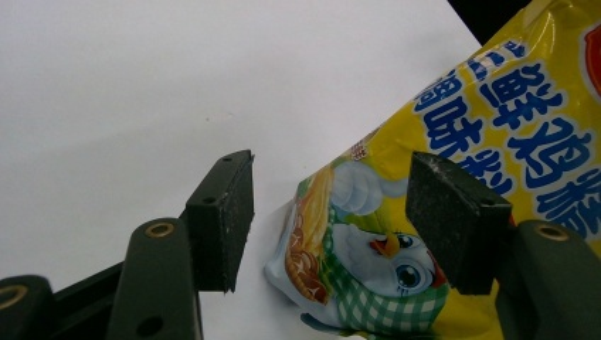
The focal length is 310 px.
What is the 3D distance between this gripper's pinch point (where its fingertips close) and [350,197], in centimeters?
3.9

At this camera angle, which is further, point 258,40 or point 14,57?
point 258,40

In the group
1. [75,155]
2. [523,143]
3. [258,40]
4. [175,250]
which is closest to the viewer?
[175,250]

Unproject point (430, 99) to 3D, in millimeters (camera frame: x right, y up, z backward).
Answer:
(56, 30, -133)

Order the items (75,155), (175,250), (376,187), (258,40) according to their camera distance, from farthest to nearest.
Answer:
1. (258,40)
2. (75,155)
3. (376,187)
4. (175,250)

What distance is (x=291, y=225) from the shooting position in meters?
0.181

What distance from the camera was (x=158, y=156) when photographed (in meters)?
0.183

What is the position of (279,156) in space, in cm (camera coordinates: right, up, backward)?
(-1.5, 1.0, -22.7)

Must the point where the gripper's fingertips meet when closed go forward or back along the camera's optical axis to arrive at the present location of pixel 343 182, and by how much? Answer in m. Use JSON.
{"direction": "forward", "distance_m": 0.041}

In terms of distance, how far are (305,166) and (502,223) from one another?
0.173m

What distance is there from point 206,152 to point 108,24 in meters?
0.107

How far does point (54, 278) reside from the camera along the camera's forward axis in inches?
5.35

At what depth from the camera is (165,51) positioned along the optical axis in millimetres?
214

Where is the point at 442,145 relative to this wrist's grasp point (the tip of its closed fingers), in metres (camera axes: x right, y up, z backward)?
(0.049, 0.012, -0.016)

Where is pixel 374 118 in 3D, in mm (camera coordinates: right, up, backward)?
(73, 51, -302)

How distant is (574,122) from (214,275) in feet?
0.392

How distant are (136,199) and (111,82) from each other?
7.6 centimetres

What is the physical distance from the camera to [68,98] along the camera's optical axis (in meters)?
0.171

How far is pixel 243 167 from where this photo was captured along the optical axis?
0.096 metres

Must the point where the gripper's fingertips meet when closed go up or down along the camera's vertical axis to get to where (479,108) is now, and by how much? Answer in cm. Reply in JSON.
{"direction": "up", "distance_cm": 2.6}

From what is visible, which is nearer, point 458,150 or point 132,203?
point 458,150

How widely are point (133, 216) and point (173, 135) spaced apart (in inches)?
2.20

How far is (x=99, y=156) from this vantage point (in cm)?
16.6

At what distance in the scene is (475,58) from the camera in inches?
5.17

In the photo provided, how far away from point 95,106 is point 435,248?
0.622ft

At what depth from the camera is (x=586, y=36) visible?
0.103m
